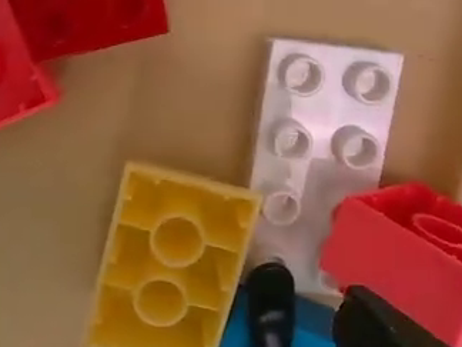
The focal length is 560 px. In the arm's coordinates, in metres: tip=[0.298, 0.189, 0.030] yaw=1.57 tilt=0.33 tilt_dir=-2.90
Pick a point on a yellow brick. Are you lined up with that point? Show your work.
Yellow brick: at (181, 230)
Spot straight below the gripper: (166, 237)
Error right in the picture: about 0.004 m
Error up in the picture: about 0.001 m
Picture right, in the arm's axes = (cos(yaw), sin(yaw)) = (cos(1.57), sin(1.57)) = (0.001, 1.000)
Picture up, in the arm's axes = (-sin(yaw), cos(yaw)) = (-1.000, 0.001)
Move = error right * picture right + error up * picture up = 0.004 * (0.001, 1.000) + 0.001 * (-1.000, 0.001) = (-0.001, 0.004) m
New position = tip + move = (0.298, 0.189) + (-0.001, 0.004) = (0.297, 0.193) m
Distance to move = sqrt((-0.001)^2 + 0.004^2) = 0.004 m
Lined up (within 0.02 m)? 0.004 < 0.02, so yes
